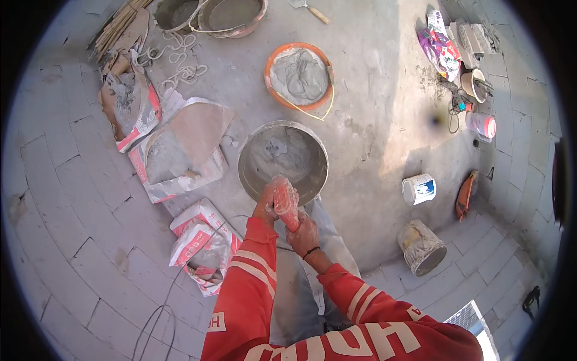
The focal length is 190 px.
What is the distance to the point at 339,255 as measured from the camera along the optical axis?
58.9 cm

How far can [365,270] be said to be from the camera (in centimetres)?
139.2

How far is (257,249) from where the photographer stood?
0.394 m

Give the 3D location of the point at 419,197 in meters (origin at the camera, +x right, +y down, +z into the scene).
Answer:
(0.806, 0.084, 0.888)

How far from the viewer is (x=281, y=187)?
502 millimetres

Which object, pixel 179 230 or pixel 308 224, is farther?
pixel 179 230

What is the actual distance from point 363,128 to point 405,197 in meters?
0.554

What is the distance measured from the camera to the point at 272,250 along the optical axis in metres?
0.414

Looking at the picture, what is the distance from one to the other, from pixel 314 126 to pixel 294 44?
0.426 m

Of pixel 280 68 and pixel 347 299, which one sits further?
pixel 280 68

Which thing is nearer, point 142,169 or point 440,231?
point 142,169

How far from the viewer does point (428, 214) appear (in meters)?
1.137

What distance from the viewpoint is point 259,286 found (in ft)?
1.076

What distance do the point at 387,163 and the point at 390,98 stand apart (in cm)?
39.6

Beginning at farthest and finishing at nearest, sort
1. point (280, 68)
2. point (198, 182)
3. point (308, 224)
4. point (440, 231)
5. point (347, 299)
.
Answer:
point (440, 231) > point (198, 182) > point (280, 68) > point (308, 224) > point (347, 299)

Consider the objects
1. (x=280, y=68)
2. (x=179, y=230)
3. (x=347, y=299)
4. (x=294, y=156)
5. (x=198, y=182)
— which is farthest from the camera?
(x=179, y=230)

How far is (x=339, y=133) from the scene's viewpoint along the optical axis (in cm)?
91.6

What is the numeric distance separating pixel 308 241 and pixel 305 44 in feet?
2.281

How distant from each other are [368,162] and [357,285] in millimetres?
790

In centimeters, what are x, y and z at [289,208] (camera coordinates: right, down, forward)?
(1.2, 6.0, 45.2)

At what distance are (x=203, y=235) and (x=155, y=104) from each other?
78.5cm

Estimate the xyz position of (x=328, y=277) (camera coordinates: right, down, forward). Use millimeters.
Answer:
(108, 228, 398)

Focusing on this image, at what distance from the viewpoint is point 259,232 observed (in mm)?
420
